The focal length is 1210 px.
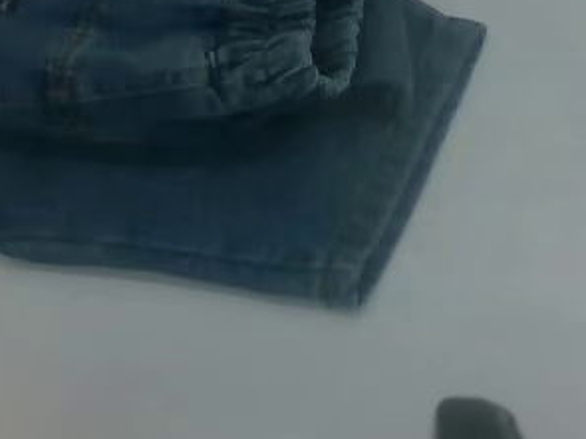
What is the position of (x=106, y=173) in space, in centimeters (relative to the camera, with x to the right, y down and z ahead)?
(-8.5, -2.1, 54.9)

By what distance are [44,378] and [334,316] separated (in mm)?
125

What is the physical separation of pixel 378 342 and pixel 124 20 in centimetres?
18.9

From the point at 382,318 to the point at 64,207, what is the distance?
5.92 inches

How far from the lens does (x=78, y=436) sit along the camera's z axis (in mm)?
495

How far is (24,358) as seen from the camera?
51.7cm

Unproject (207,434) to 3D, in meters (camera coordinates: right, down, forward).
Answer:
(-0.034, 0.086, 0.493)

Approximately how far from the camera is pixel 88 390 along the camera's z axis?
0.507 m

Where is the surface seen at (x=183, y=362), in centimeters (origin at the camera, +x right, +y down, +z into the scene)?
(-4.6, 6.0, 51.2)

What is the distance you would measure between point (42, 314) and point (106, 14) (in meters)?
0.143

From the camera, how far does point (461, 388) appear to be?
0.502 meters

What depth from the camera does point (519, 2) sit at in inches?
25.01

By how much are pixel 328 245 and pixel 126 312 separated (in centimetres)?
9.3

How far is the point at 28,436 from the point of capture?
49.7 centimetres

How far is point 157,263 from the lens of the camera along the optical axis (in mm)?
532

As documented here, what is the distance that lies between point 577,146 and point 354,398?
0.172 m

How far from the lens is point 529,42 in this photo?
2.027ft

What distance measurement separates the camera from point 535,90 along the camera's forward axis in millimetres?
598
